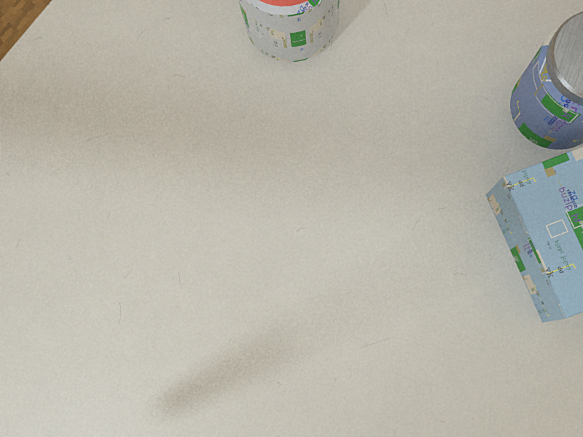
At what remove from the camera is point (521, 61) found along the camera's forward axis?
24.04 inches

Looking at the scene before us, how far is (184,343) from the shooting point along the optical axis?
0.580m

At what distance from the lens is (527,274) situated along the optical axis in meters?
0.559

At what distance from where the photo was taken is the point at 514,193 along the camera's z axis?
527 millimetres

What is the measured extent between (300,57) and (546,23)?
0.699 feet

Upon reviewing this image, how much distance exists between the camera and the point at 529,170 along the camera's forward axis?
1.738ft

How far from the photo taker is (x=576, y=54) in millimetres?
495

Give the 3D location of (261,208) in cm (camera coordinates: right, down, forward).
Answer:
(-2.5, -0.8, 59.8)

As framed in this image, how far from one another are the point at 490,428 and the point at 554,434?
0.159 feet

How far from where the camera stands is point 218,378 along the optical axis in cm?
57.3

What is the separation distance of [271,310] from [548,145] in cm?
26.1

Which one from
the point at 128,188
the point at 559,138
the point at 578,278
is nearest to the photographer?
the point at 578,278

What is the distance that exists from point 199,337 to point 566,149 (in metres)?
0.339

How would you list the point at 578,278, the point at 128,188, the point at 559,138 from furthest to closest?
1. the point at 128,188
2. the point at 559,138
3. the point at 578,278

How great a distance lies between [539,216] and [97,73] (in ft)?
1.271

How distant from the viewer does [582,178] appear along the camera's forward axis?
0.526 metres

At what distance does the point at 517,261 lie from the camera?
573 mm

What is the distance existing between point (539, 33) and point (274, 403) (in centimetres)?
38.2

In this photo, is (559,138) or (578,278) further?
(559,138)

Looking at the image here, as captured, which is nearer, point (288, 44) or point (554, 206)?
point (554, 206)

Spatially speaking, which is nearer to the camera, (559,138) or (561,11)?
(559,138)

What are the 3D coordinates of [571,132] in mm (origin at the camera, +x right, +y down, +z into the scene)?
(212, -65, 544)

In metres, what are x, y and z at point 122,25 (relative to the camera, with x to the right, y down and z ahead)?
(-0.150, -0.171, 0.637)
